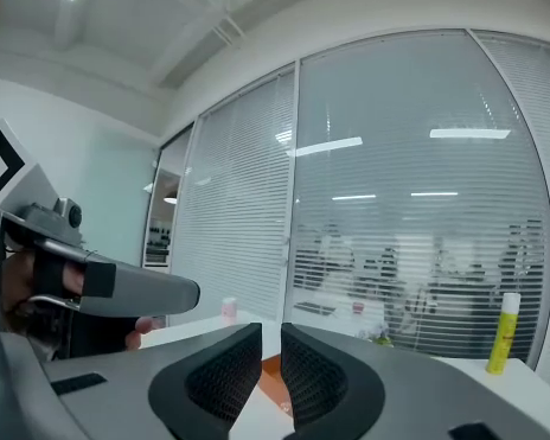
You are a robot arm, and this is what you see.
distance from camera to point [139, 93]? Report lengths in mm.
1853 millimetres
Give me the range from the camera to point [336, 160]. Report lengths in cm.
73.7 centimetres
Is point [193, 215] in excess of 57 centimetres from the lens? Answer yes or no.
yes
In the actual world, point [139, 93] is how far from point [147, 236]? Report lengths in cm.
196.8 centimetres
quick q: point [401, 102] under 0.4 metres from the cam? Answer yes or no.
no
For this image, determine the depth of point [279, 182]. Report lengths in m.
0.879 metres
